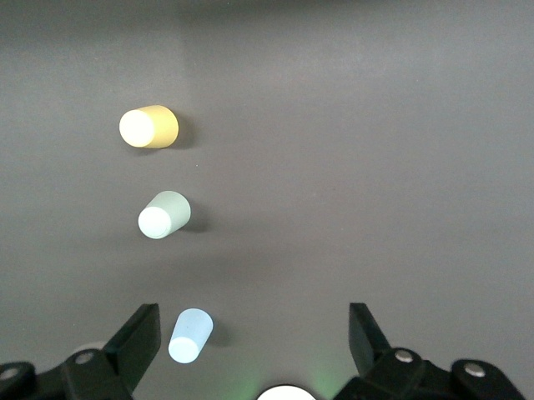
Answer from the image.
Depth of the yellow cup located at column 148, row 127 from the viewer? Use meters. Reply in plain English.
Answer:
The yellow cup located at column 148, row 127 is at a depth of 0.496 meters.
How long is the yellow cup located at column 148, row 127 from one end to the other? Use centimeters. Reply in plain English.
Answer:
The longest visible dimension of the yellow cup located at column 148, row 127 is 10.2 centimeters.
